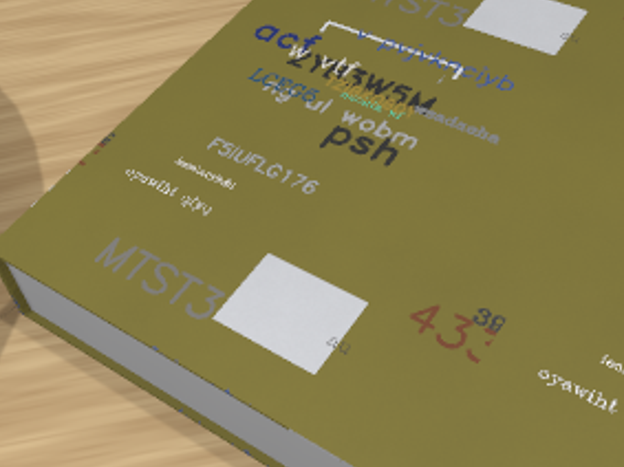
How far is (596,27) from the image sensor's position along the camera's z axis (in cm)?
25.8

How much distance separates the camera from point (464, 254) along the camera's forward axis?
0.707 ft

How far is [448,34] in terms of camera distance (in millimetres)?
262

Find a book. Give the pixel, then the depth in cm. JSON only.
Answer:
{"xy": [466, 190], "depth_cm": 22.7}

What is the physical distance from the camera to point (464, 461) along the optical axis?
18.5 centimetres

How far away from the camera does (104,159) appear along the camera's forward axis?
245 millimetres

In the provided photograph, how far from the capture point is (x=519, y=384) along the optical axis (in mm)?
194

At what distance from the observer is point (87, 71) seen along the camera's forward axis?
31.0 centimetres

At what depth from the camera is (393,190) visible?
229mm
